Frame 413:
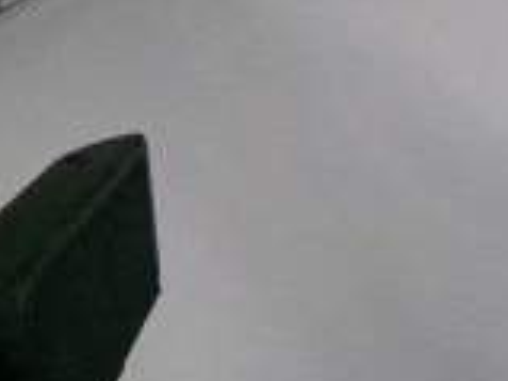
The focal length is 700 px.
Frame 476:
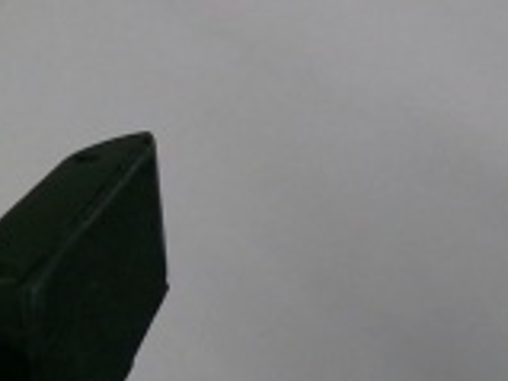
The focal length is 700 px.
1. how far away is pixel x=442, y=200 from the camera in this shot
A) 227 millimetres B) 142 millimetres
A)
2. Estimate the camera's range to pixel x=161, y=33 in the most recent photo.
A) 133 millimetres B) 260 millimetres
B)
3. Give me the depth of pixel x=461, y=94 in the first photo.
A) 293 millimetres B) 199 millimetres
A)
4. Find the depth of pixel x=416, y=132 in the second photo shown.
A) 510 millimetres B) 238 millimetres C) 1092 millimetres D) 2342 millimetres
B)
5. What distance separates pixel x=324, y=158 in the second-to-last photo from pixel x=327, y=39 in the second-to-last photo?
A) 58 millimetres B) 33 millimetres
A)
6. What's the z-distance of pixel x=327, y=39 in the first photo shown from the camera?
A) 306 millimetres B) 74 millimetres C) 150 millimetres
A)
